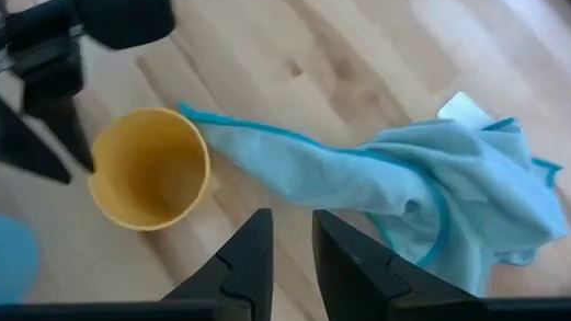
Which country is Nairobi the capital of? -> Kenya
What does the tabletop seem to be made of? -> Wood
Let me know the depth of the point at (253,196). [cm] -> 34.1 cm
how about the point at (500,132), is it farther than 50 cm from the camera
(Y/N) -> N
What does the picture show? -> A robot's wrist view of a wooden surface with a yellow cup, a crumpled light blue cloth, a partly visible blue object and black gripper parts.
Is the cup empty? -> Yes, it looks empty.
Tell me how far into the scene the light blue cloth at (412,186) sits, measured from the camera. [cm] -> 30.5 cm
